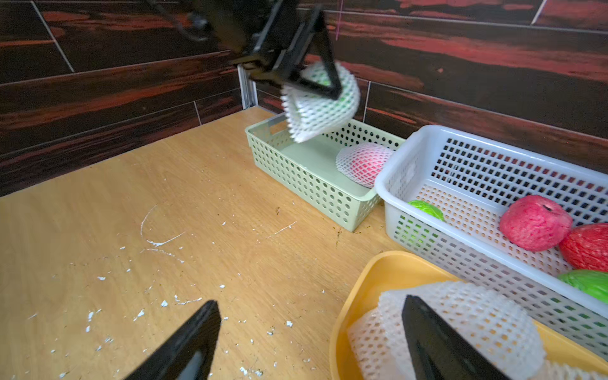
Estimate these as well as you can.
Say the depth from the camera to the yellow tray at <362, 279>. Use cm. 23.3 cm
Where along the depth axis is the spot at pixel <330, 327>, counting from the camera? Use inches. 10.2 in
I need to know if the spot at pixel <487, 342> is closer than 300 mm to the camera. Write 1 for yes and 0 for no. 1
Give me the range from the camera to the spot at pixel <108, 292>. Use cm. 28.4 cm
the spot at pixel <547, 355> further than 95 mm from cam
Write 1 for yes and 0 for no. 1
